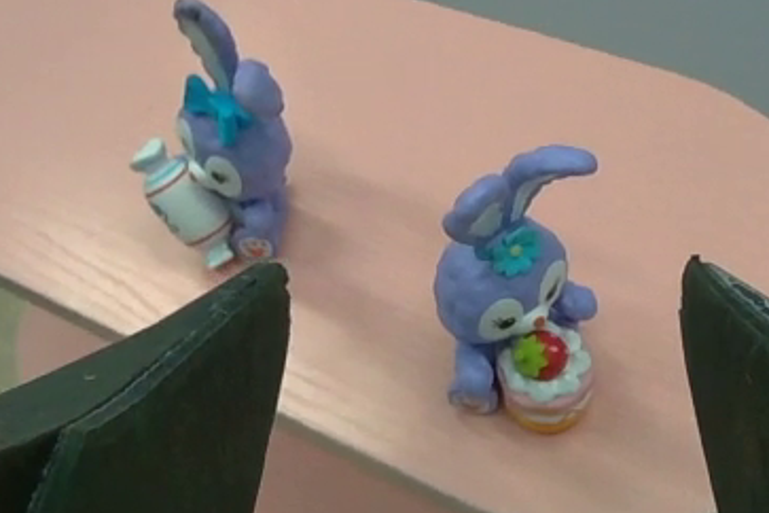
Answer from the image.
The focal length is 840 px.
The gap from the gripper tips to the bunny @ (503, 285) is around 2.1 inches.
